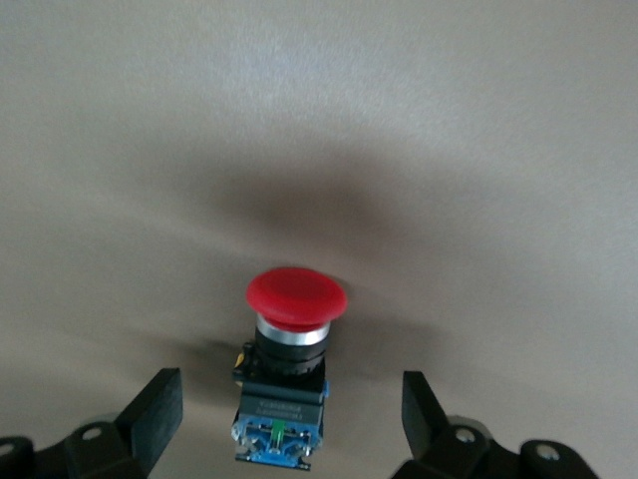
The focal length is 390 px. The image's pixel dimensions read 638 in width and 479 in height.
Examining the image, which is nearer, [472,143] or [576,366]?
[472,143]

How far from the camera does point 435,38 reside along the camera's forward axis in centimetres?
14.1

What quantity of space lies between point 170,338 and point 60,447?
2.74 inches

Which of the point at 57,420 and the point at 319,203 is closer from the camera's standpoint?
the point at 319,203

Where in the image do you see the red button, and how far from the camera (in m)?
[295,299], 0.144 m

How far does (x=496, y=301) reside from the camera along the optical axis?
0.548ft

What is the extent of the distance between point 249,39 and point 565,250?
15.3cm

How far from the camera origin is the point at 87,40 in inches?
5.65

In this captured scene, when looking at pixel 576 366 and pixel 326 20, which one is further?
pixel 576 366

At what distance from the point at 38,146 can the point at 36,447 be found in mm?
148

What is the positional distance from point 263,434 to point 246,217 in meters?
0.089

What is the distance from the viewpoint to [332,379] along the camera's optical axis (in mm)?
179

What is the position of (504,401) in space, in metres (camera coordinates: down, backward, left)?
(0.075, -0.179, -0.086)

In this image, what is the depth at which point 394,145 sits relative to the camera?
0.151m

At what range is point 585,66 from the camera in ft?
0.468

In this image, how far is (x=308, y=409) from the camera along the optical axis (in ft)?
0.499

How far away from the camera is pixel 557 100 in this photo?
14.6 cm

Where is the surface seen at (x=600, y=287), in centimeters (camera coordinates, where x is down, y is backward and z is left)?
(2.0, -16.4, -12.0)
